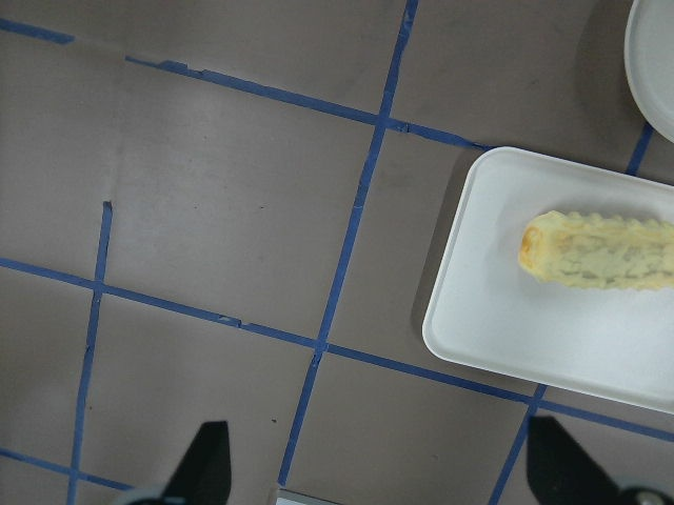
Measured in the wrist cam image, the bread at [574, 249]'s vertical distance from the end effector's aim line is 3.0 cm up.
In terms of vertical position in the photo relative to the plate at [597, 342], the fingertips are further down.
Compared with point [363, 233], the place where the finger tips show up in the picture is lower.
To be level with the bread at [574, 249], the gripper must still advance 27.8 cm.
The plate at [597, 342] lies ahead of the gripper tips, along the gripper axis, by 33.0 cm.
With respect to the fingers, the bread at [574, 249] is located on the right.
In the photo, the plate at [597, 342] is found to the right of the gripper.
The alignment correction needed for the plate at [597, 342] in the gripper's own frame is 24.8 cm right and 7.0 cm down.
